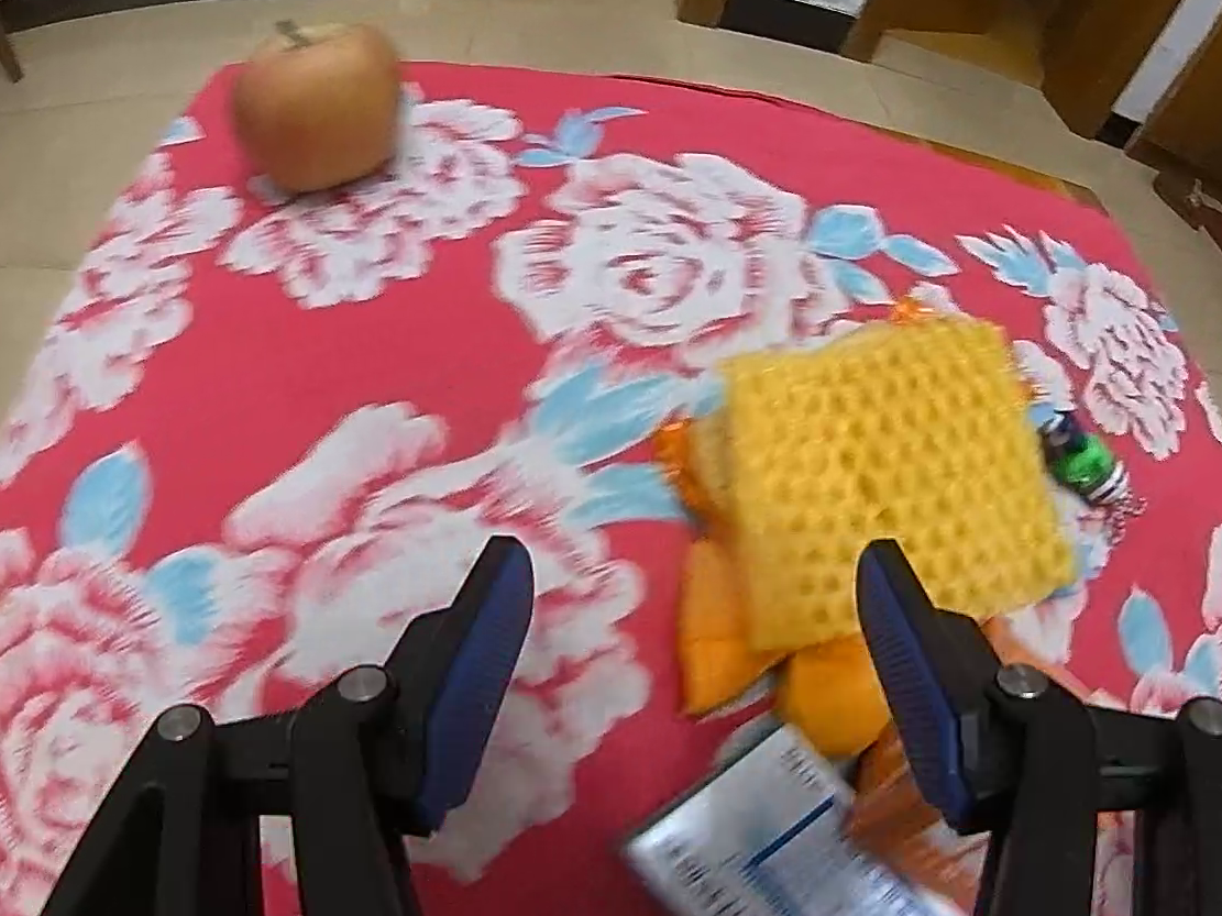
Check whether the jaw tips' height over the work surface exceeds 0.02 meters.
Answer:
yes
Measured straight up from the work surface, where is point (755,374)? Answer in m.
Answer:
0.047
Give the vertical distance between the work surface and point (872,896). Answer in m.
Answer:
0.022
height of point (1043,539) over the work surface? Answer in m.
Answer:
0.051
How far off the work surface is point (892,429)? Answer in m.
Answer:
0.052
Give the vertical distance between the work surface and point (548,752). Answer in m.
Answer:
0.000
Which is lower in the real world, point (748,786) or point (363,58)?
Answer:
point (748,786)
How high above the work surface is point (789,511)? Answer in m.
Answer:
0.039
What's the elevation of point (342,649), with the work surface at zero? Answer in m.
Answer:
0.000
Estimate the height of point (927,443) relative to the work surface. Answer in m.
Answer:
0.054
